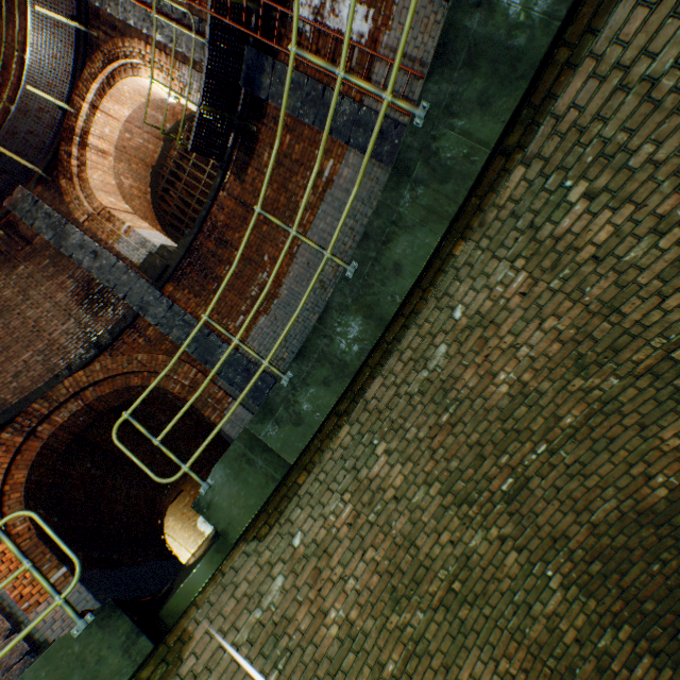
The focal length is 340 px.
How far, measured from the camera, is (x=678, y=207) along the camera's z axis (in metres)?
2.40

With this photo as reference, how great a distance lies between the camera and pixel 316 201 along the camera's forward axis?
7.09m

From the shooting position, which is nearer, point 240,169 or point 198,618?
point 198,618

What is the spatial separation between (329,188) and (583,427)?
5.91m

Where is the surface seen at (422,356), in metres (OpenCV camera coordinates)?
(0.91, 0.18, 3.77)

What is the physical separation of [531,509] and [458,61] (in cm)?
409

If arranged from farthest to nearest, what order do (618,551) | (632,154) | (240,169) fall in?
(240,169), (618,551), (632,154)

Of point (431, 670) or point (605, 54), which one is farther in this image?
point (431, 670)

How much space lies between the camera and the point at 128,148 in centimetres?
1045

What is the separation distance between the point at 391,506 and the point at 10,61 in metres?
14.2

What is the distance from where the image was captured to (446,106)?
2.53 metres

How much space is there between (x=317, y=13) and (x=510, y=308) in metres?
6.09

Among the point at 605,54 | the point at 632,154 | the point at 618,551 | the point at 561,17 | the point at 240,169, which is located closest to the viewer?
the point at 561,17

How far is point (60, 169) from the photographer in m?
8.95

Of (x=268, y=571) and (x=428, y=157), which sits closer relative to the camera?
(x=428, y=157)

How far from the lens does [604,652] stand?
338 centimetres

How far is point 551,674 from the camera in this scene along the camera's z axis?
134 inches

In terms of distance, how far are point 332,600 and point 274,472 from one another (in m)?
1.48

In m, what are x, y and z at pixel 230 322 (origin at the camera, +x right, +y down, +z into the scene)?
(-2.54, -0.40, 7.85)

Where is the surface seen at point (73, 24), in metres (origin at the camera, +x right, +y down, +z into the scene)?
(-6.24, -7.39, 7.97)

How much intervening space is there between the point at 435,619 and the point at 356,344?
9.88ft

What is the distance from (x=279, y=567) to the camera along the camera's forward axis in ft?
12.2

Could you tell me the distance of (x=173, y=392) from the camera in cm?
759
